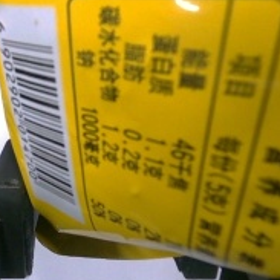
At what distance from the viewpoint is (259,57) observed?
0.153ft

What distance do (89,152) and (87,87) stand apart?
0.013 meters

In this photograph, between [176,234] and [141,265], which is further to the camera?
[141,265]

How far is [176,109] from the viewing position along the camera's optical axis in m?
0.053

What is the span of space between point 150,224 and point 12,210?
33 mm

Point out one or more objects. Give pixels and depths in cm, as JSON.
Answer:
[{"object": "pouch", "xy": [173, 112], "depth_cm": 5.3}]

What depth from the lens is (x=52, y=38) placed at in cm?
5.4

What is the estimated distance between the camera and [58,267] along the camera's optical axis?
0.640 feet

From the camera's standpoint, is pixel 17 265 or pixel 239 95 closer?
pixel 239 95

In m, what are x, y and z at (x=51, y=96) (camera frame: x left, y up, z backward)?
(0.016, 0.008, -0.059)

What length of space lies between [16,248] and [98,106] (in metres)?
0.044

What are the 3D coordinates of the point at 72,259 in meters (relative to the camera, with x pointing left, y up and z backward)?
(0.041, -0.072, -0.197)

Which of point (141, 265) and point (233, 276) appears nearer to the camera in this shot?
point (233, 276)

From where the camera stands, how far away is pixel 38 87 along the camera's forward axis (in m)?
0.059

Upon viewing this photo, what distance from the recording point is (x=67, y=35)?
2.07 inches

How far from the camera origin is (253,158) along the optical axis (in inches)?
2.09

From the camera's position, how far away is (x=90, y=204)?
0.069 metres

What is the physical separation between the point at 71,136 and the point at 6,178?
0.027 metres
